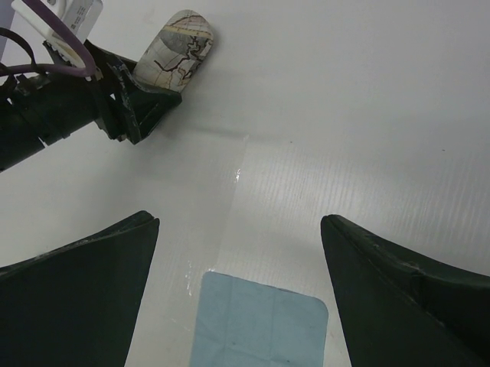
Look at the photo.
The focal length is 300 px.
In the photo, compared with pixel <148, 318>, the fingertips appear higher.
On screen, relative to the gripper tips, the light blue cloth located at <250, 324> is lower.
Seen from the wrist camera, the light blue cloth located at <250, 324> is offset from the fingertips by 1.0 cm right.
